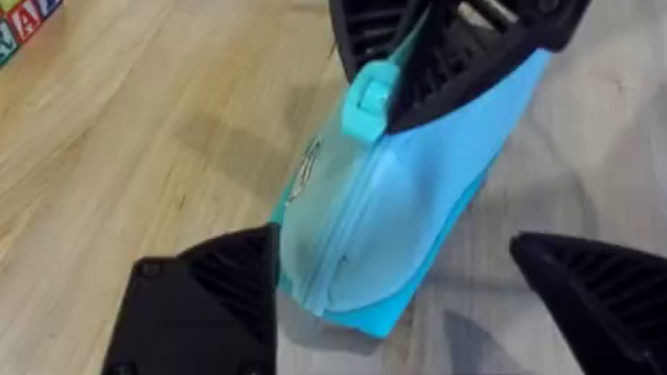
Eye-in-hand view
Of the two, the surface at (363, 28) and the surface at (304, 181), which is closest to the camera? Answer in a sentence.
Answer: The surface at (363, 28) is in front.
So how far away from us is the surface at (323, 203) in this picture? No need to be exact. Answer in a sentence.
Answer: Its depth is about 21 cm.
Given 6 cm, is the surface at (517, 35) nearer the camera than that? True or false?
Answer: False.
Check: the surface at (20, 94) nearer than 70 cm to camera? True or false?
Answer: True.
The surface at (245, 216) is it farther from camera than the surface at (430, 178)? True or false?
Answer: True.
